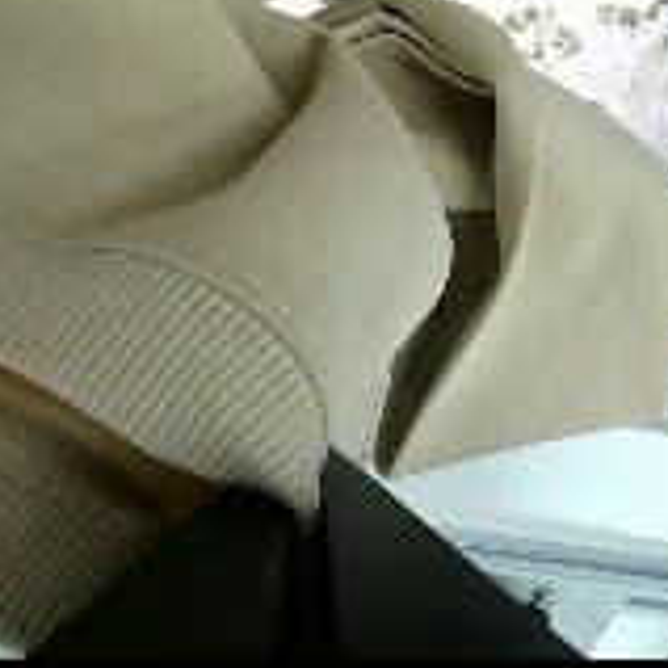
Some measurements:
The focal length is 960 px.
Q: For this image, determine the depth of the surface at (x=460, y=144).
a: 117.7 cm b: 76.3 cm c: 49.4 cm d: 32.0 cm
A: d
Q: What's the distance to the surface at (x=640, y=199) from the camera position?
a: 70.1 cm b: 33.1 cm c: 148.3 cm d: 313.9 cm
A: b
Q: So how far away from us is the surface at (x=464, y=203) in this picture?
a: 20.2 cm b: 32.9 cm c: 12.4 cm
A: b
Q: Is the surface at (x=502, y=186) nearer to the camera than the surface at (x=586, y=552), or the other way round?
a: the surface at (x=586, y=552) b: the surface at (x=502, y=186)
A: b
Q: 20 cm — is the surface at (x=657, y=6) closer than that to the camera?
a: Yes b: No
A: b
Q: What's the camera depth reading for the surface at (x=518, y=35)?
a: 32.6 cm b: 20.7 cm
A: a
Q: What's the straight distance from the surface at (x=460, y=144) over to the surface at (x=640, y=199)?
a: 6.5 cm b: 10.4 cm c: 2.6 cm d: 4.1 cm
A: a
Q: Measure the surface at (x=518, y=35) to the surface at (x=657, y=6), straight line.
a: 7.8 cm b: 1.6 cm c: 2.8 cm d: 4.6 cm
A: d
